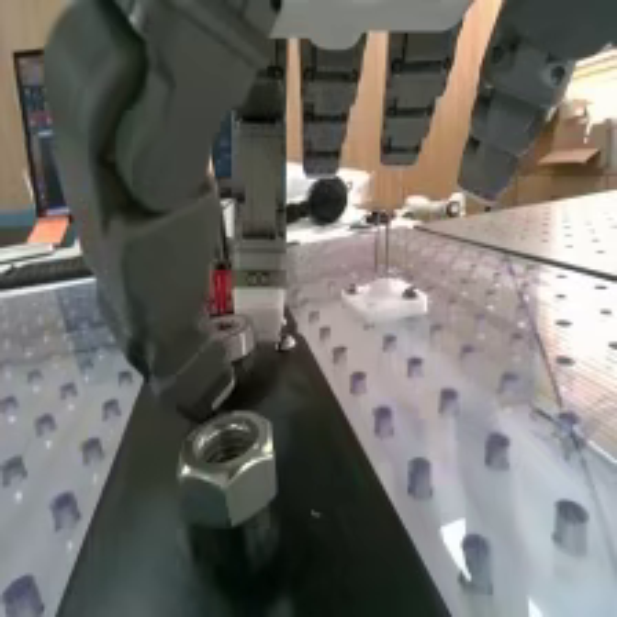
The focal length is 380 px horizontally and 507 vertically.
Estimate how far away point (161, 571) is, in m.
0.073
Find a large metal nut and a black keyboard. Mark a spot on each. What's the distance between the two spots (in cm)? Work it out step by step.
Large metal nut: pixel (227, 466), depth ≈ 7.0 cm
Black keyboard: pixel (56, 271), depth ≈ 80.0 cm
Gap across the image ≈ 53.7 cm
Depth gap = 80.0 − 7.0 = 73.0 cm
Total distance = √(gap across the image² + depth gap²) = √(53.7² + 73.0²) = 90.6 cm
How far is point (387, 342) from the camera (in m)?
0.174
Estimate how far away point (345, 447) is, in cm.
10.0
